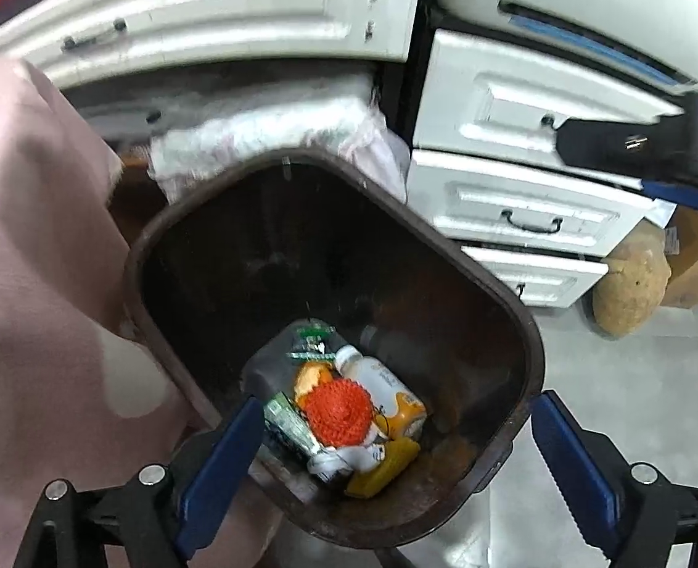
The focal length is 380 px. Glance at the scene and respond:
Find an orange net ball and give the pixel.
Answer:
(340, 411)

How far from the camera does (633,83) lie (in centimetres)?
33.7

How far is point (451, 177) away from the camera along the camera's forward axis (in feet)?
1.682

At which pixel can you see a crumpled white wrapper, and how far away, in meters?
(336, 460), 0.406 meters

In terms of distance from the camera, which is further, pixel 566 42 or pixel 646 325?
pixel 646 325

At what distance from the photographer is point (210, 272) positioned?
355 mm

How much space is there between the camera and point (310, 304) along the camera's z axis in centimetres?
52.2

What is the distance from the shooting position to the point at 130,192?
24.92 inches

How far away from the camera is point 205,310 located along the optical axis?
37.3cm

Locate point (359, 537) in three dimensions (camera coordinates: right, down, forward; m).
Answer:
(0.002, 0.135, 0.171)

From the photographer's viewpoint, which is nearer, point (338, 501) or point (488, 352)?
point (488, 352)

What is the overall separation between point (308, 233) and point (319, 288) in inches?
4.15

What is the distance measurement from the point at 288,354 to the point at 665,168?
0.505 metres

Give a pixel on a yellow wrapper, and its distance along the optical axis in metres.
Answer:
(383, 468), 0.388 metres

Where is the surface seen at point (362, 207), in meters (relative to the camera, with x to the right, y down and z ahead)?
(0.011, -0.065, 0.317)

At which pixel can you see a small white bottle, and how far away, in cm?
(380, 383), 45.7 cm

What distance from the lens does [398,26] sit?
335mm

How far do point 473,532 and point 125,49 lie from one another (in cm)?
95.6

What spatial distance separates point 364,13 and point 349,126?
0.146m

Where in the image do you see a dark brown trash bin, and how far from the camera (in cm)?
[201, 205], 30.2 cm

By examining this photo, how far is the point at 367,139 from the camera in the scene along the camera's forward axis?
0.454 metres

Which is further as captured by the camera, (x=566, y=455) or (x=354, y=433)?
(x=354, y=433)
